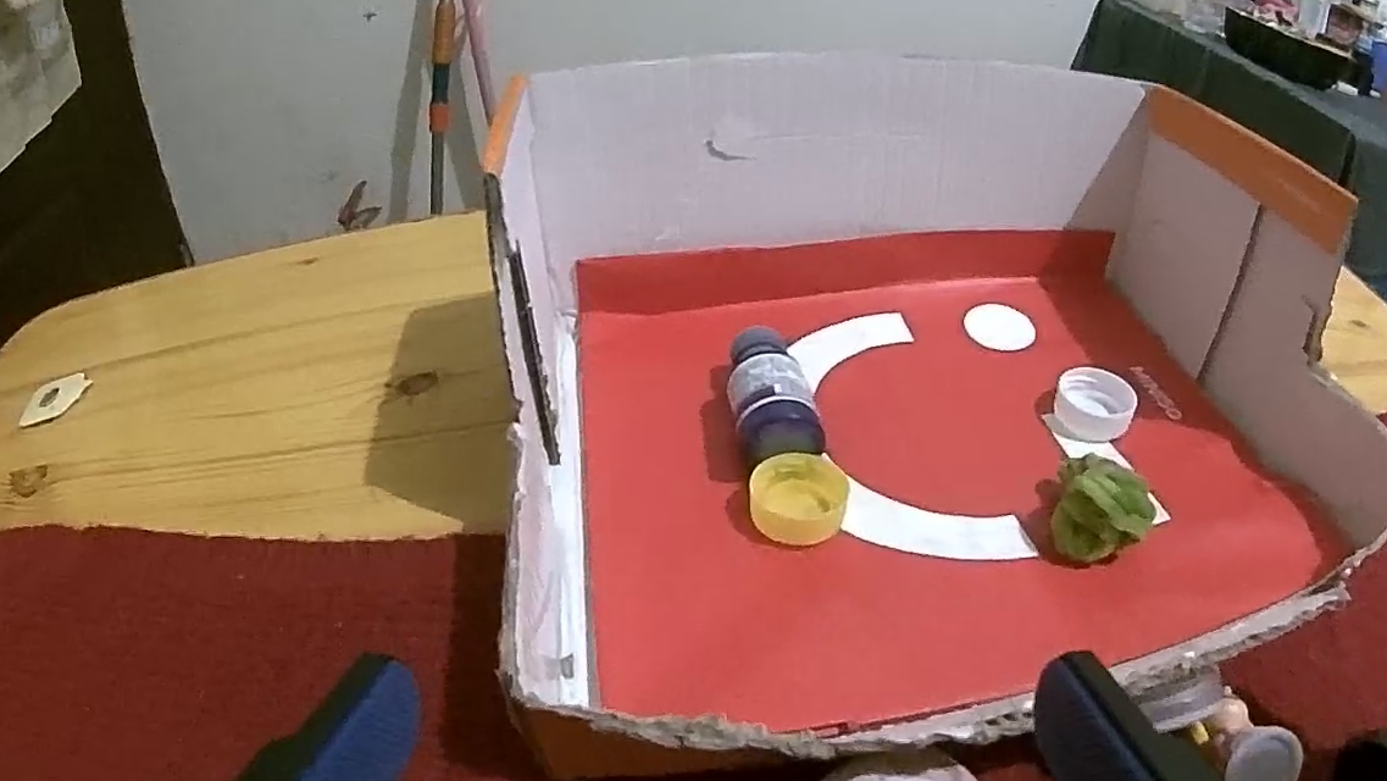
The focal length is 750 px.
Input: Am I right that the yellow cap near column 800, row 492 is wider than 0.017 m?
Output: yes
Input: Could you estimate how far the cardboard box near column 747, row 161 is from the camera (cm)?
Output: 28.5 cm
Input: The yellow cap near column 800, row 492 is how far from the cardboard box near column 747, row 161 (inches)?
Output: 5.5 in
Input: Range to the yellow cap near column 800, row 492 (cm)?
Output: 23.0 cm
